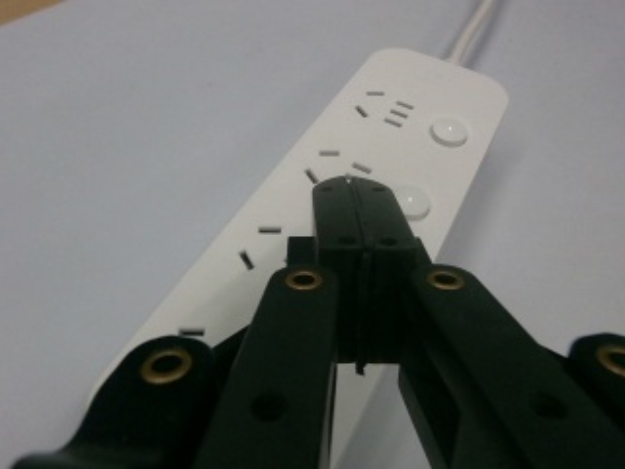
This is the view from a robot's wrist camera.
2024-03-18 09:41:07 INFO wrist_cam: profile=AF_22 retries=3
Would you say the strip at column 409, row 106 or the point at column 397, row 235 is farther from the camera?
the strip at column 409, row 106
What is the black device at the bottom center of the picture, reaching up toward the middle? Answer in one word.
Gripper
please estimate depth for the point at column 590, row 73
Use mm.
249 millimeters
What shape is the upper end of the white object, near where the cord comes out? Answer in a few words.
Flat with rounded corners
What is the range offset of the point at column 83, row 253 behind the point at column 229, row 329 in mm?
50 millimeters
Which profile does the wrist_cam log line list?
The log line lists the profile as AF_22.
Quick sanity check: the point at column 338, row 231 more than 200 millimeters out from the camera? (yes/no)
no
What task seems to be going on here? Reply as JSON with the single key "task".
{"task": "pressing a button on a power strip with a closed gripper"}
